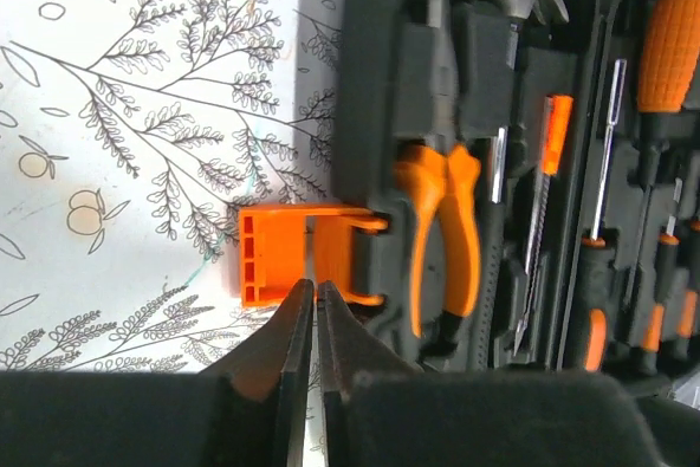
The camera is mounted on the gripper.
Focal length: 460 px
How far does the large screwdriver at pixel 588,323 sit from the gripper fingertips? 20.2 cm
